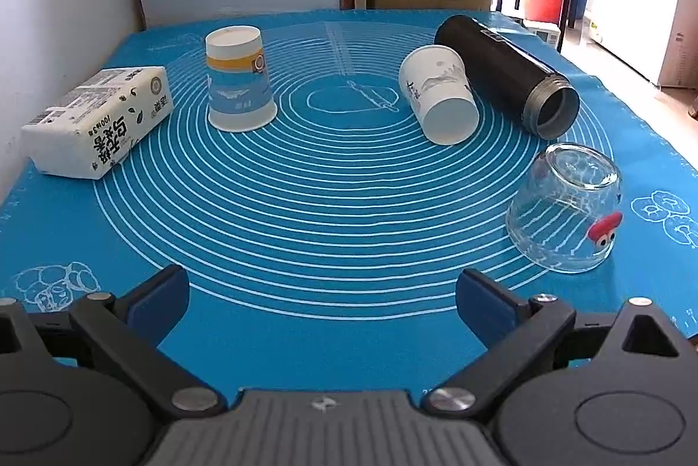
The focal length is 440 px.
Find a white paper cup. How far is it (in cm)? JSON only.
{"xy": [433, 81], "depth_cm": 36.0}
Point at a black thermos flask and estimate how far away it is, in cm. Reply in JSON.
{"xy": [505, 76], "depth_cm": 38.1}
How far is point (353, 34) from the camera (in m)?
0.607
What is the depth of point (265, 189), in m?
0.329
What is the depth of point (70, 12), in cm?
48.0
